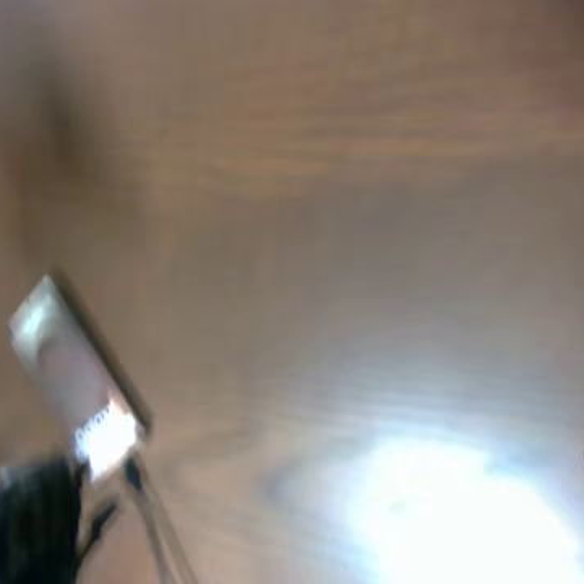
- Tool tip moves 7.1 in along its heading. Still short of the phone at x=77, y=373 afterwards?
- Yes.
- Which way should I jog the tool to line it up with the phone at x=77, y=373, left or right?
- Left.
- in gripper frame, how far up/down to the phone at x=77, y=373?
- Down 7.2 in.
